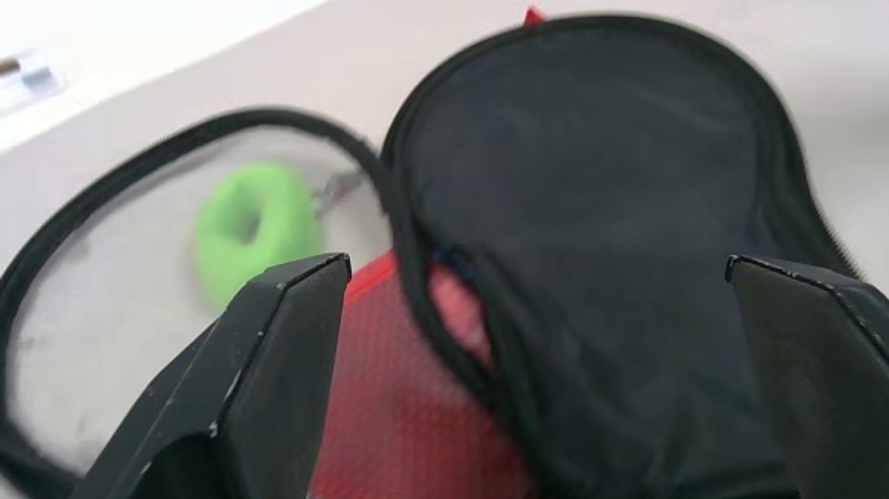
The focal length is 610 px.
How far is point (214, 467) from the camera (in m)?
0.060
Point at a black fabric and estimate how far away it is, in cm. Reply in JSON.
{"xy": [588, 161], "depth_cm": 25.8}
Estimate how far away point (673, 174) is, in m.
0.241
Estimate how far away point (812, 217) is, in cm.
21.2
